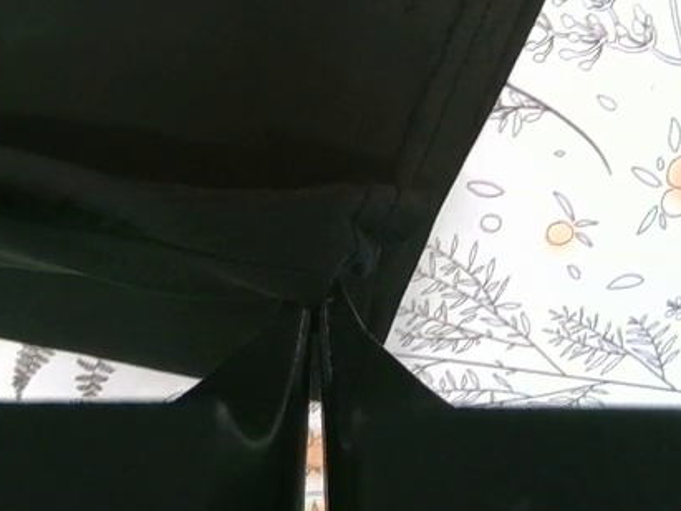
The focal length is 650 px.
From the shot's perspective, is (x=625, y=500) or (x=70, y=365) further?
(x=70, y=365)

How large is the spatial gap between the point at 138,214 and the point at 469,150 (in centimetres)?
9.8

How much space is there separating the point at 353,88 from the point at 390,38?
0.017 meters

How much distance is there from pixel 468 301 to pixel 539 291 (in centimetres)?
2.3

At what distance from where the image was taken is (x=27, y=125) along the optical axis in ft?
0.582

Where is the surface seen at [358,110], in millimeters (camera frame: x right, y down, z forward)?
(5, -41, 182)

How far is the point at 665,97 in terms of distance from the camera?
7.46 inches

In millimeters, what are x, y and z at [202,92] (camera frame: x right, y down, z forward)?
(-38, -45, 177)

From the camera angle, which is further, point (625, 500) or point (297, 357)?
point (297, 357)

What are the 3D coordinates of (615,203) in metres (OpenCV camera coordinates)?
(0.085, -0.016, 0.201)

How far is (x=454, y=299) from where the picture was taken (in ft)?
0.690

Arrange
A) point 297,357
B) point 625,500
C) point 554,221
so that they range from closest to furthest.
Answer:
point 625,500, point 297,357, point 554,221

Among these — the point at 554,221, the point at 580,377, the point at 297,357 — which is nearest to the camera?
the point at 297,357

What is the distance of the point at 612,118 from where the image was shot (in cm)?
19.1

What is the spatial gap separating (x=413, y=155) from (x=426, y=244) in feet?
0.096

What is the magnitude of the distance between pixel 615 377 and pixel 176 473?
0.723ft

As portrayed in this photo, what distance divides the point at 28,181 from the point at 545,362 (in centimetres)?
17.2

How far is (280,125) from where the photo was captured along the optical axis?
18.2 cm

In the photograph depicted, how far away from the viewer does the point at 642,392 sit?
0.752 ft

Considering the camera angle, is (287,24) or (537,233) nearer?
(287,24)

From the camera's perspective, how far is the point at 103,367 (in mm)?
210

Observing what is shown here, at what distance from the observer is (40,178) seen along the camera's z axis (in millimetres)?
181

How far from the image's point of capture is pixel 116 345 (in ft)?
0.668
